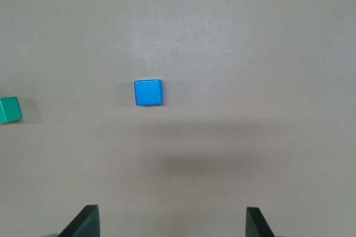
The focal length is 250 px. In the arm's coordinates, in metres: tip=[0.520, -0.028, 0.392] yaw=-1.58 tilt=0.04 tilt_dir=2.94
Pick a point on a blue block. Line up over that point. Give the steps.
Blue block: pixel (147, 93)
Spot straight below the gripper: (185, 121)
Offset right in the image: about -0.074 m
Offset up in the image: about 0.064 m
Image right, in the arm's axes = (cos(yaw), sin(yaw)) = (cos(-1.58), sin(-1.58)) = (-0.009, -1.000)
Image up, in the arm's axes = (-sin(yaw), cos(yaw)) = (1.000, -0.009)
Move = offset right * image right + offset up * image up = -0.074 * (-0.009, -1.000) + 0.064 * (1.000, -0.009) = (0.065, 0.073) m
Goal = tip + move = (0.520, -0.028) + (0.065, 0.073) = (0.585, 0.045) m
Length of the move = sqrt(0.065^2 + 0.073^2) = 0.098 m
Lined up to begin with (within 0.02 m)? 0.098 >= 0.02, so no
